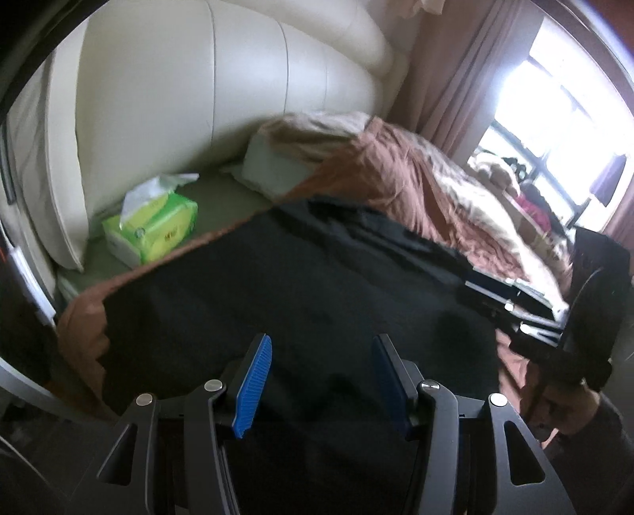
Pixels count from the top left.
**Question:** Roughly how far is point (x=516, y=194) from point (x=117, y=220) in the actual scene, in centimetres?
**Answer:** around 191.7 cm

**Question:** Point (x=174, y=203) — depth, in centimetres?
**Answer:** around 30.0 cm

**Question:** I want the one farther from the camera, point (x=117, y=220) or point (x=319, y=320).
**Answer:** point (x=117, y=220)

